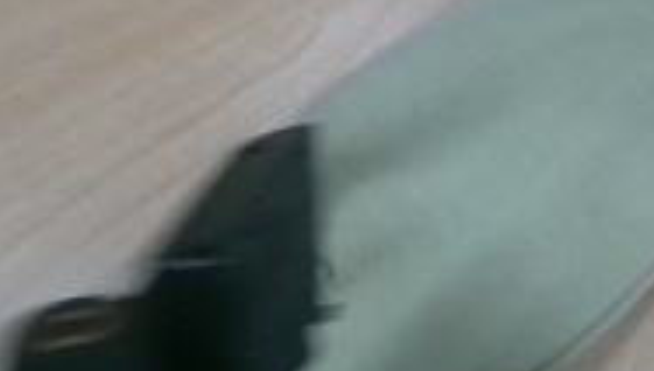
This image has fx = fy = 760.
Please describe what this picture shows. The picture is a blurry close-up of a dark gripper-like part at the lower left, beside a large pale green item with a curved edge on a light surface with a wood-grain pattern.
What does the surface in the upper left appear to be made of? It appears to be made of wood or a wood-effect material.
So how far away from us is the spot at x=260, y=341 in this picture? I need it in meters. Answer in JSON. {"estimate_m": 0.078}
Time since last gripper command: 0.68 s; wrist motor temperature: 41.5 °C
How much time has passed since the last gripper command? The time since the last gripper command is 0.68 s.
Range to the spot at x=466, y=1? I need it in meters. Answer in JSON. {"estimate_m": 0.182}
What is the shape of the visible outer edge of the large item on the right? Smoothly curved
